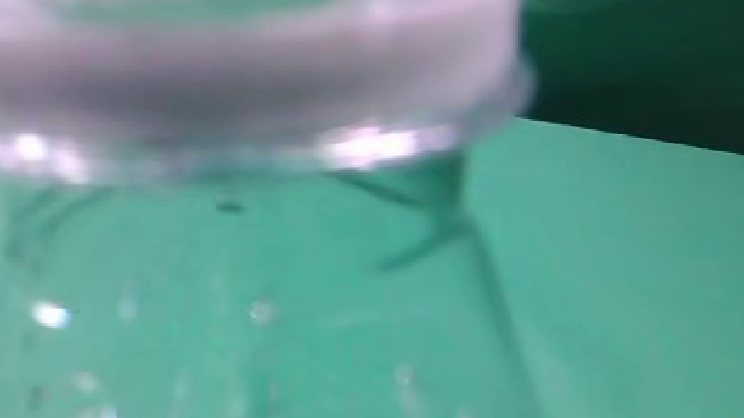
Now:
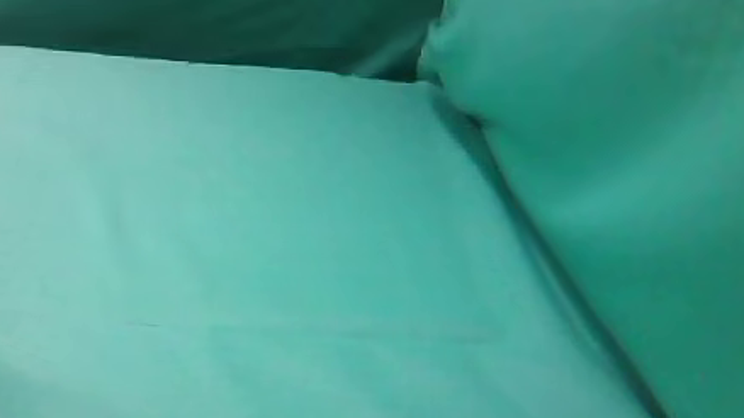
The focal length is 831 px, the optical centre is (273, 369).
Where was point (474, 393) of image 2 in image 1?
out of view
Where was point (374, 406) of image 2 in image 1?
out of view
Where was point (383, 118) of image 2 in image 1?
out of view
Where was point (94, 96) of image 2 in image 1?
[598, 253]
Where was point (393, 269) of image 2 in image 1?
out of view
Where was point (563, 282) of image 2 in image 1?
out of view
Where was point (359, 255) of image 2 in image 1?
out of view
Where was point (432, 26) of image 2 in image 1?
out of view
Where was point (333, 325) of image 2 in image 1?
out of view
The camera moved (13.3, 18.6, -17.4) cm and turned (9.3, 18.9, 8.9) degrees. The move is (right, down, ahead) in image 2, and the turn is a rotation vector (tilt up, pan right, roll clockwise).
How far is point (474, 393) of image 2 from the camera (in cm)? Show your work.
In image 1: out of view, so can't triangulate
Estimated depth ≈ 36.1 cm
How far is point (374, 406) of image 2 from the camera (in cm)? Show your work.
In image 1: out of view, so can't triangulate
Estimated depth ≈ 34.8 cm
